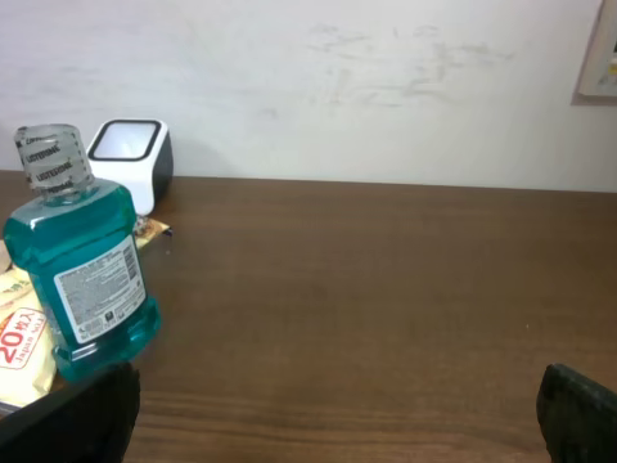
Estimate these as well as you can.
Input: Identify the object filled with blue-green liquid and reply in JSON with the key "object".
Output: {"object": "mouthwash bottle"}
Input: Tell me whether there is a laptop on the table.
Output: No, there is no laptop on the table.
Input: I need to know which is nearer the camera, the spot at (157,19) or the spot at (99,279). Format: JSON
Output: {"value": "spot at (99,279)"}
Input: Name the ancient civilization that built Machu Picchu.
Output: The Inca
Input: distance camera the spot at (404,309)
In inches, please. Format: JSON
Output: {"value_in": 14.9}
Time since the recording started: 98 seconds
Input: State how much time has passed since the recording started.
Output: 98 seconds
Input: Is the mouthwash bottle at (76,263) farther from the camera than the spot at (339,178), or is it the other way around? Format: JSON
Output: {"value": "spot at (339,178)"}
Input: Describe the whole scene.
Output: A dark brown wooden surface stands against a scuffed white wall, with most of its top left clear. A bottle of teal mouthwash, a white and black device and some packaging are gathered at the left. Dark gripper fingers show at the two lower corners.
